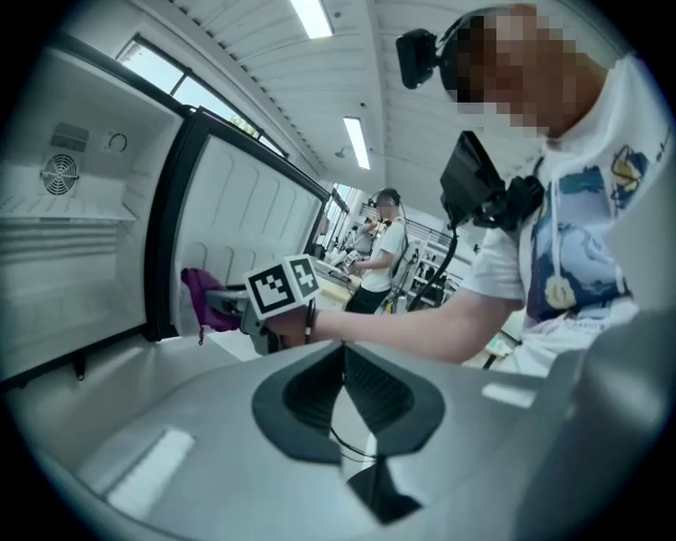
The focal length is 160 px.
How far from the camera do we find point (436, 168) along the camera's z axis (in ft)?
6.845

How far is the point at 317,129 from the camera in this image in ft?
7.418

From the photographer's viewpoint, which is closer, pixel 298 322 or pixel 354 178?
pixel 298 322

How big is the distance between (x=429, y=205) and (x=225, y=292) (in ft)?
14.023

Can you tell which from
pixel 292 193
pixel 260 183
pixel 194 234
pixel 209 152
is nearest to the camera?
pixel 209 152

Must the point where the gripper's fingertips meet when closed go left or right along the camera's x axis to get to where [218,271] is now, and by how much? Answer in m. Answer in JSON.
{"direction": "left", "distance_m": 0.252}

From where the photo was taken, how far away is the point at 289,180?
1.077 ft

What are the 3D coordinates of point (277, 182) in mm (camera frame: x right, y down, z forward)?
(-131, -180, 308)

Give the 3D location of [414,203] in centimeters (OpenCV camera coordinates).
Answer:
(190.3, -157.0, 363.1)

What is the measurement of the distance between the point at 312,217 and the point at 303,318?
306mm

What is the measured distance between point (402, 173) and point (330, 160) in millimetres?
1689

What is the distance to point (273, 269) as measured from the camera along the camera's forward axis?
19.5cm

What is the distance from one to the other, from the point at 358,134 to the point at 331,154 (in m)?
1.632

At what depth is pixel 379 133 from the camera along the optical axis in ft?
5.561

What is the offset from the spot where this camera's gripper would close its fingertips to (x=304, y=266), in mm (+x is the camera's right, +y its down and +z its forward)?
(-57, -52, 119)

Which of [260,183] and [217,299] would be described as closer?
[217,299]

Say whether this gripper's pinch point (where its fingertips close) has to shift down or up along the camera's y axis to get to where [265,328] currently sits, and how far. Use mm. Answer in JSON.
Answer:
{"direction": "down", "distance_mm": 38}

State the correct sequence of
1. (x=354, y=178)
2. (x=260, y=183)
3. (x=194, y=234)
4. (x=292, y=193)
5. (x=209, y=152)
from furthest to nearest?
1. (x=354, y=178)
2. (x=292, y=193)
3. (x=260, y=183)
4. (x=194, y=234)
5. (x=209, y=152)

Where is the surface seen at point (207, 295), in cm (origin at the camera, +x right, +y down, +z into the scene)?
(-22.6, 5.1, 22.9)

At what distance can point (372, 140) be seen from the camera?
2.056 meters

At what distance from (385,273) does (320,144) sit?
117.35 inches

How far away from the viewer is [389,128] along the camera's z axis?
170.1 centimetres

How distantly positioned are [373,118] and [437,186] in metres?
1.755

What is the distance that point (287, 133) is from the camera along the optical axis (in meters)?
2.381

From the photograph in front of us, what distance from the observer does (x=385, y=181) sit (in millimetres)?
3268

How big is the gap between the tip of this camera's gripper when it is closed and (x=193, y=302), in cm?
29.1
